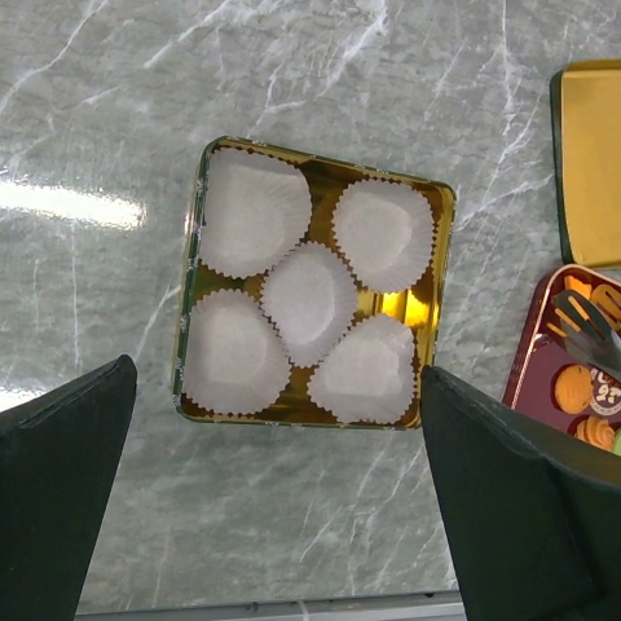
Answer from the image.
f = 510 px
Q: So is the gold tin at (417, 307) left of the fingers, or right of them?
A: right
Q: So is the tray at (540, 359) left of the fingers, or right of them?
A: right
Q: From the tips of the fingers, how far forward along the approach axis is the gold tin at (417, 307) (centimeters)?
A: 15.5 centimeters
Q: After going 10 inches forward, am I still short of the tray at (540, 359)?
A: no
